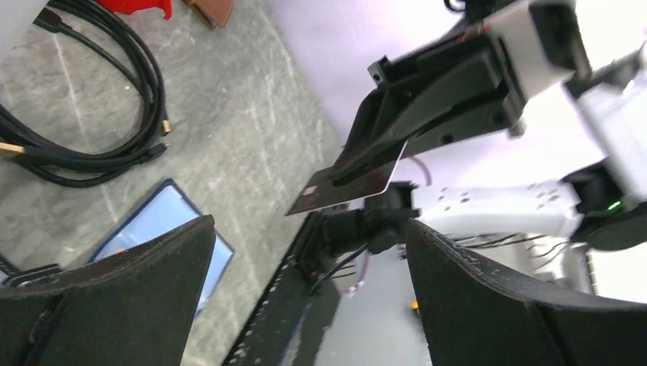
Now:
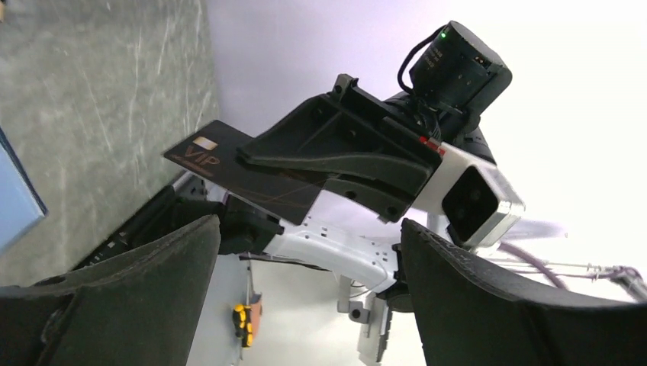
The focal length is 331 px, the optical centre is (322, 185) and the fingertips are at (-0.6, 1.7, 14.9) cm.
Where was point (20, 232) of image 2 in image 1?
[223, 268]
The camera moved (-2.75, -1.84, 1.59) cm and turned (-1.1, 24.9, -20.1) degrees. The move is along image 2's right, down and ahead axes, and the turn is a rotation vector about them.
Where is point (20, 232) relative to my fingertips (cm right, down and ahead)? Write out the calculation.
Match in image 1: (223, 268)
Lens distortion: small
With the camera's turn undone = (223, 268) rotated by (1.1, -24.9, 20.1) degrees = (1, 204)
Parallax in y = 204 - 232 = -28 px
Pixels from centre = 204 - 185 = 19 px
Depth = (focal length × move down - pixels from centre × move ahead) / parallax = (331 × (-1.84) - 19 × 1.59) / (-28) = (-609.04 - 30.21) / (-28) = -639.25 / (-28) = 22.8 cm
Right of the camera ≈ -21.1 cm
Down from the camera ≈ 3.3 cm
From the fingertips = (right, down, depth) - fingertips = (-21.1, 3.3, 22.8) - (-0.6, 1.7, 14.9) = (-20.5, 1.6, 7.9) cm
If I closed now, would that point be between the fingertips? no
